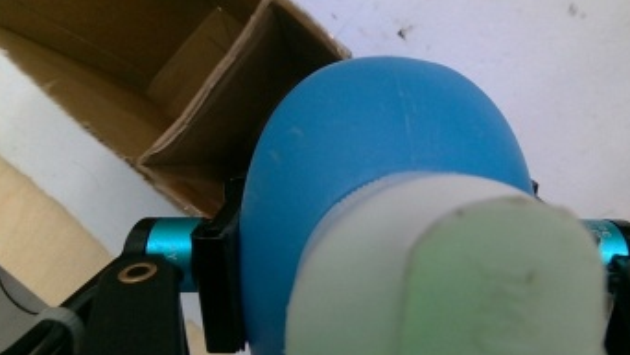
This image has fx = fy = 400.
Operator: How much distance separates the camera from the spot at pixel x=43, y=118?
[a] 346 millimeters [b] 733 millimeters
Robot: a
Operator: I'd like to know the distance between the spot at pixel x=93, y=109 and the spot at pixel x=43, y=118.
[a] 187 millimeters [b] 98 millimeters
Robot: a
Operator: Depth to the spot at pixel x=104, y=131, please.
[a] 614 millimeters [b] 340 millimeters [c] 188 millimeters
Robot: c
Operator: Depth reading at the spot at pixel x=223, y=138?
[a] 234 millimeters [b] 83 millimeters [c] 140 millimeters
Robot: a
